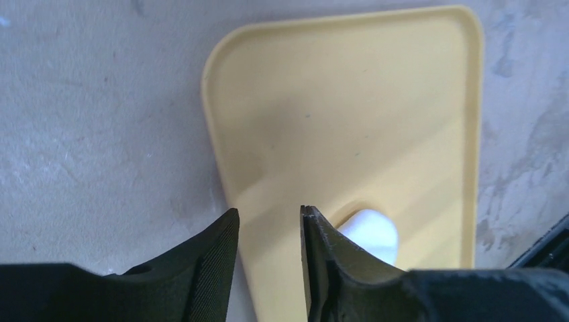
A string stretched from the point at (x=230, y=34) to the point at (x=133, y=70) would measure 5.3cm.
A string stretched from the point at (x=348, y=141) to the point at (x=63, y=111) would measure 16.3cm.
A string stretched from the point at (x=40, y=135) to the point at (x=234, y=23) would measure 10.8cm.
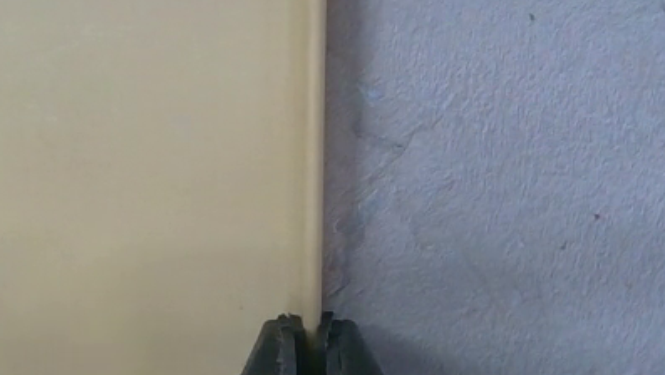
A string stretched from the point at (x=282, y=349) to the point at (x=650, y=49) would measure 8.9cm.
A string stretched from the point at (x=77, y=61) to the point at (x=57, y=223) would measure 3.6cm.
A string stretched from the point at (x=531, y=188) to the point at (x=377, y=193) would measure 3.1cm.
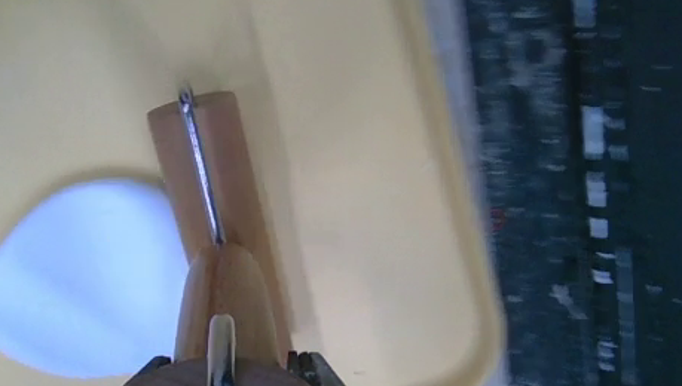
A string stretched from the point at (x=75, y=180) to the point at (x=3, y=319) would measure 6.7cm.
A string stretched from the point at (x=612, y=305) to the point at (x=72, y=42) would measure 22.5cm.
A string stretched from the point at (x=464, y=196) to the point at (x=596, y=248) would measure 5.5cm.
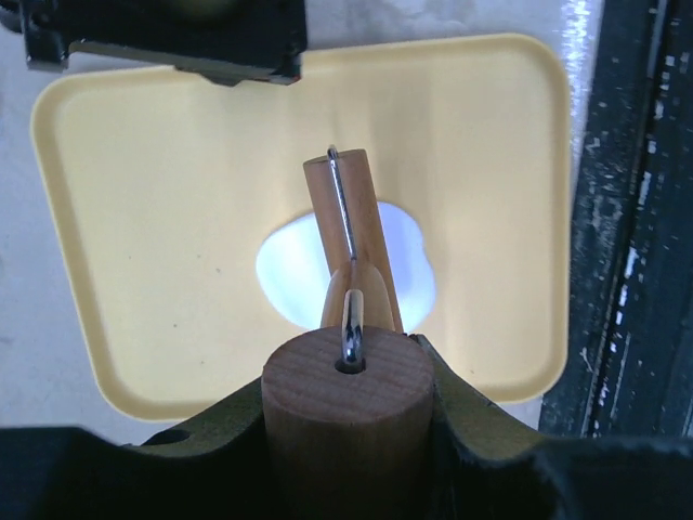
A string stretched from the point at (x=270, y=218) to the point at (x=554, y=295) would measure 18.5cm.
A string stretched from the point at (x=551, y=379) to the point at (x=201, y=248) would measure 23.7cm.
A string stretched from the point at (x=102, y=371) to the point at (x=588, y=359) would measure 33.6cm.
